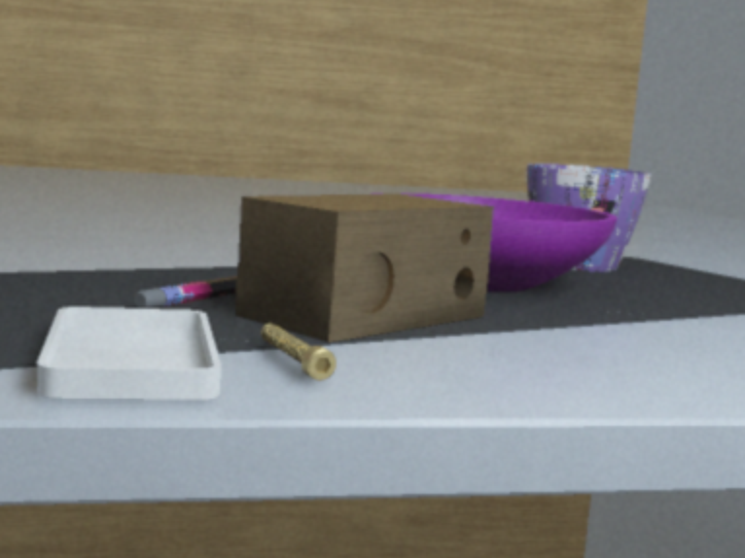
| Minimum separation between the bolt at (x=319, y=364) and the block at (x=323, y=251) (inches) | 1.0 inches |
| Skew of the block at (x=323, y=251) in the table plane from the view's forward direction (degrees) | 42° |
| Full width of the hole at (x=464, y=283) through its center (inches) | 0.7 inches |
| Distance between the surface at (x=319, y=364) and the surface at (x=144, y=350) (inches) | 2.8 inches |
